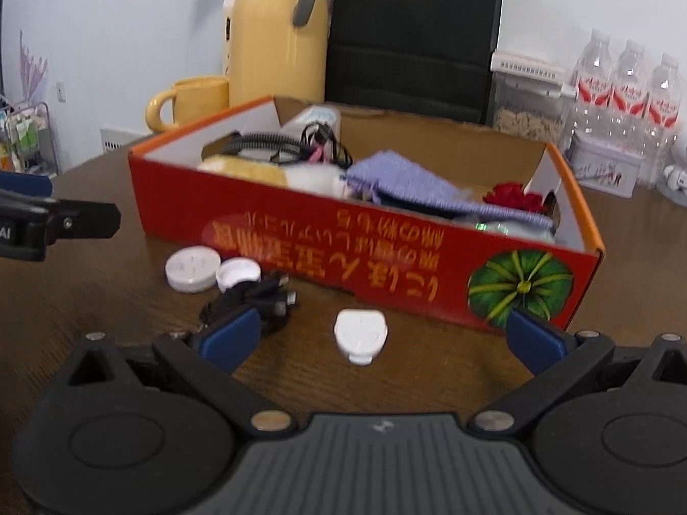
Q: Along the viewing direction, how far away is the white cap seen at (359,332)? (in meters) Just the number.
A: 0.197
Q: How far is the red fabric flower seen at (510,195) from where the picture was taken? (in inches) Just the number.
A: 12.2
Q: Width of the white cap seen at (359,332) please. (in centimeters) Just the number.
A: 2.7
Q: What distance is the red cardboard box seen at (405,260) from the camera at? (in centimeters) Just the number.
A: 20.9
